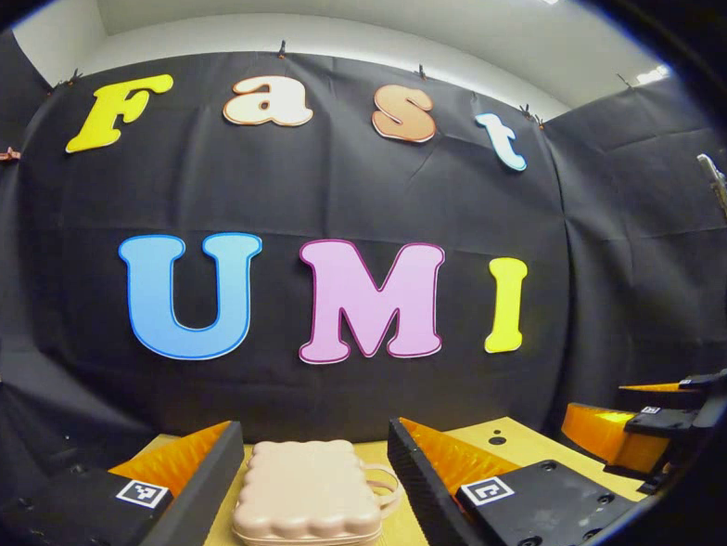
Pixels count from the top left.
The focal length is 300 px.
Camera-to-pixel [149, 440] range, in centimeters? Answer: 52.1
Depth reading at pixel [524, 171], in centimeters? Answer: 85.8
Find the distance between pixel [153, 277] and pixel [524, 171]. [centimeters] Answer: 113.7
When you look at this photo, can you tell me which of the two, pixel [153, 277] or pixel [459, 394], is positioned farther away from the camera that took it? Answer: pixel [459, 394]
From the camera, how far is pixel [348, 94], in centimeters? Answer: 69.7
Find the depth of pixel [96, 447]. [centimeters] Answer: 43.4
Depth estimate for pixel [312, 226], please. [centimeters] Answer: 61.5
